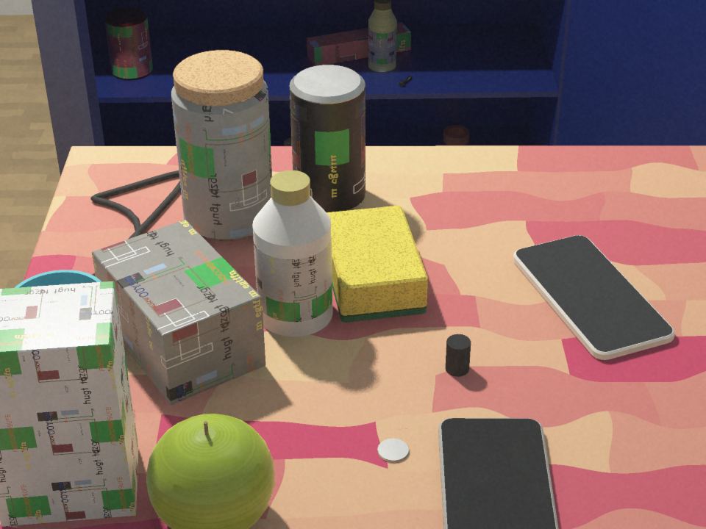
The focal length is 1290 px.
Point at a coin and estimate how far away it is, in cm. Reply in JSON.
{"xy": [393, 450], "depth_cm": 92.0}
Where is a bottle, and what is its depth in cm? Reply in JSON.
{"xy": [293, 258], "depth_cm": 98.1}
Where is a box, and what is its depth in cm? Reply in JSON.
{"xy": [65, 406], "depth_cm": 80.9}
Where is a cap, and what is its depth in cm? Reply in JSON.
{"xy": [457, 355], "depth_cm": 97.4}
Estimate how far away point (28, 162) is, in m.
2.96
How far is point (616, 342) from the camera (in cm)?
100.6
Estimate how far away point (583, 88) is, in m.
2.17
